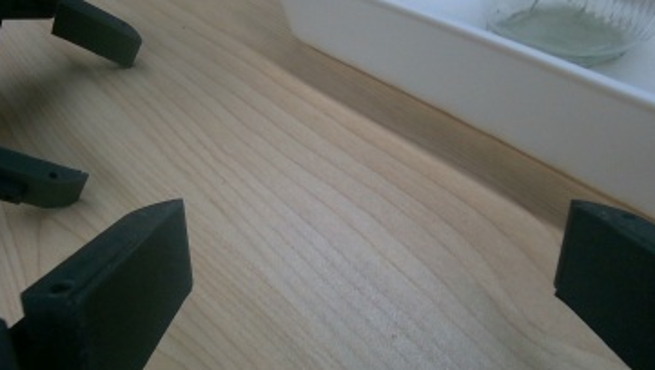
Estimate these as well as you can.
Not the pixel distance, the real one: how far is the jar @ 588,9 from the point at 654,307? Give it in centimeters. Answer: 11 cm
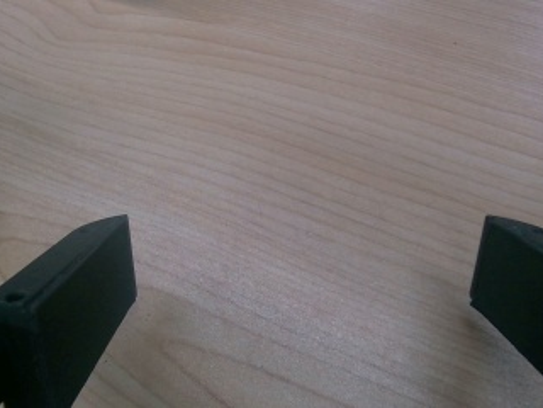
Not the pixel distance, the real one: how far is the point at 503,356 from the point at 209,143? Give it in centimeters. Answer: 11 cm
